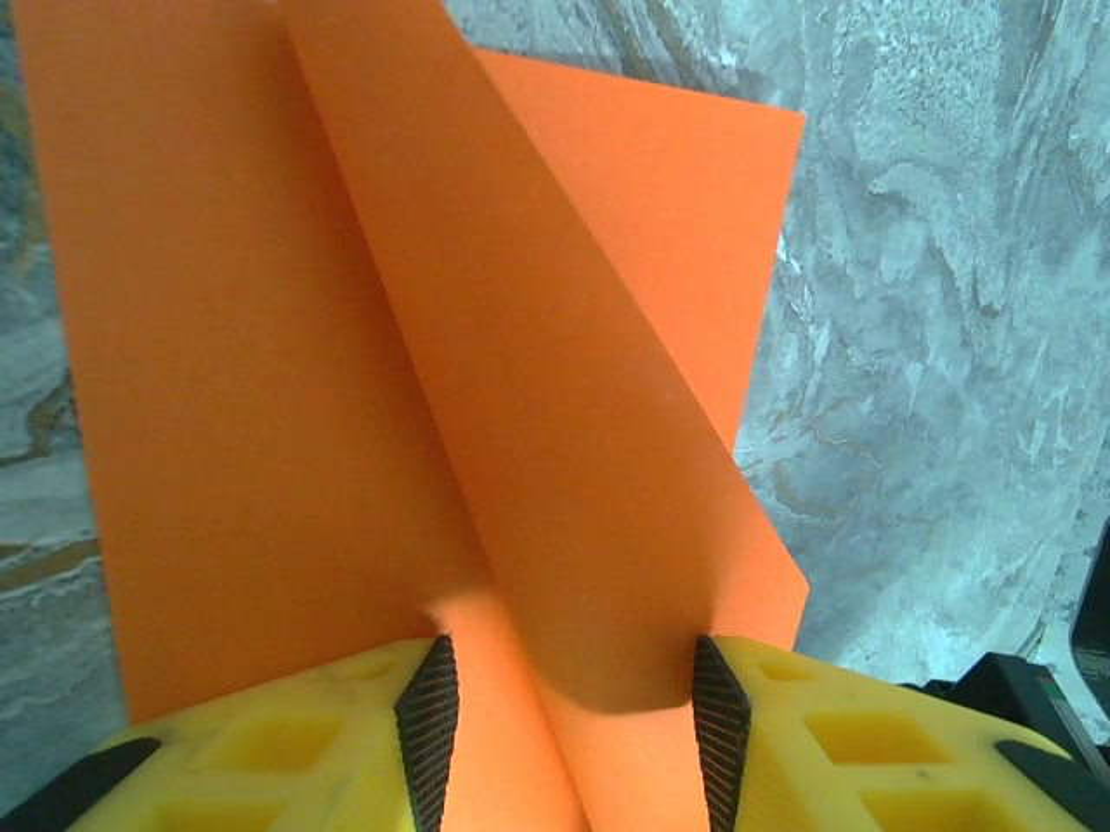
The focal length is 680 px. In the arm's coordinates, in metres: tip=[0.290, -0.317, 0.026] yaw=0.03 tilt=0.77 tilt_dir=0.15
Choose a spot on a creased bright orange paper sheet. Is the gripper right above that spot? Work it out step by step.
Creased bright orange paper sheet: pixel (283, 515)
Going straight down, the gripper lands at: (573, 673)
Offset right in the picture ~ -0.029 m
Offset up in the picture ~ 0.031 m
Picture right, in the arm's axes = (cos(yaw), sin(yaw)) = (cos(0.03), sin(0.03)) = (1.000, 0.030)
Picture up, in the arm's axes = (-sin(yaw), cos(yaw)) = (-0.030, 1.000)
Move = offset right * picture right + offset up * picture up = -0.029 * (1.000, 0.030) + 0.031 * (-0.030, 1.000) = (-0.030, 0.030) m
Target = tip + move = (0.290, -0.317) + (-0.030, 0.030) = (0.260, -0.287) m
Distance to move = sqrt((-0.030)**2 + 0.030**2) = 0.042 m
Lined up (within 0.02 m)? 0.042 >= 0.02, so no
